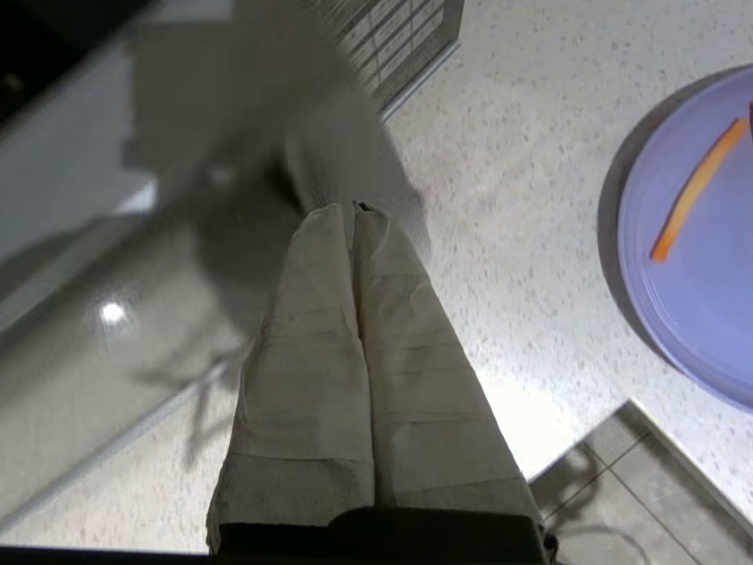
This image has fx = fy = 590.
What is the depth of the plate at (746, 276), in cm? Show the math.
Physical size ≈ 19.0 cm
Edge pixels: (746, 70), (746, 408)
Size in the image = 408 - 70 = 338 px
Distance = focal length * physical size / size in the image = 590 * 19.0 / 338 = 33.2 cm
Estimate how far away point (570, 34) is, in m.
0.37
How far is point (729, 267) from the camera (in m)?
0.34
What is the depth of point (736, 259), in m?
0.34
